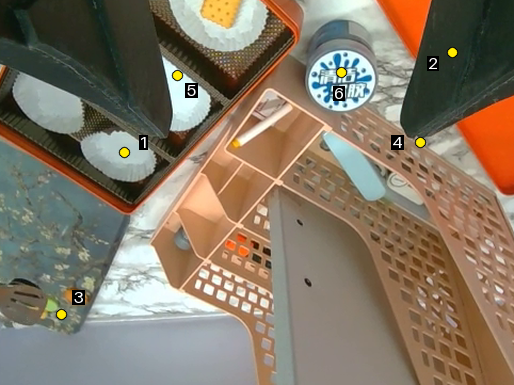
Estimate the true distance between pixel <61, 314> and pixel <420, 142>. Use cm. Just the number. 72.8
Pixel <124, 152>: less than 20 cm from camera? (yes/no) no
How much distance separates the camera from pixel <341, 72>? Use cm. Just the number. 35.9
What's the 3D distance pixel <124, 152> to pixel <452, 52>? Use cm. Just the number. 46.8
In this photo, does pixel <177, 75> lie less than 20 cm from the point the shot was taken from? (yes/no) no
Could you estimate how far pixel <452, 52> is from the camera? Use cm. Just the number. 10.7
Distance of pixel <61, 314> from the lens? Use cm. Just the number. 82.4
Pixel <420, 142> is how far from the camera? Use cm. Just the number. 46.5
